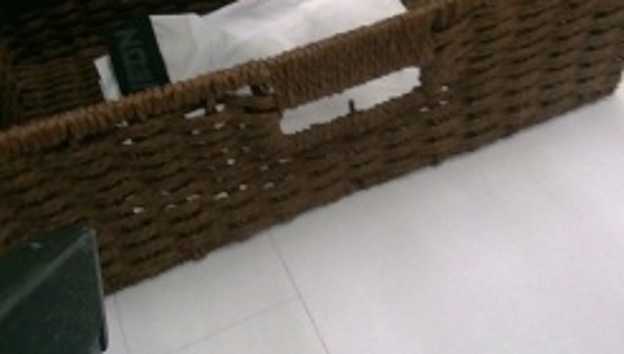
Query: What's the z-distance of the spot at (281, 69) from the camera?
Result: The estimated depth of the spot at (281, 69) from the camera is 241 mm.
Query: Give me the range from the camera to the spot seen at (279, 13).
Result: The estimated depth of the spot seen at (279, 13) from the camera is 443 mm.
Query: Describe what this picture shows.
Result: A brown wicker basket with a handle opening sits on a pale surface and holds a white item with a black strip, while a dark object shows in the lower left corner.
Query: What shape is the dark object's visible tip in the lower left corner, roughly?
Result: triangular
Query: How far does the basket seen at (357, 147) lie from the point of view of this shot?
Result: The basket seen at (357, 147) is at a depth of 305 mm.
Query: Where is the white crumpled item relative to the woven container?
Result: inside it
Query: What depth does the camera see the spot at (243, 109) at?
Result: The estimated depth of the spot at (243, 109) from the camera is 249 mm.
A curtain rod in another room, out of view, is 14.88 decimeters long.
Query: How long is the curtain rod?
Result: The curtain rod is 14.88 decimeters long.
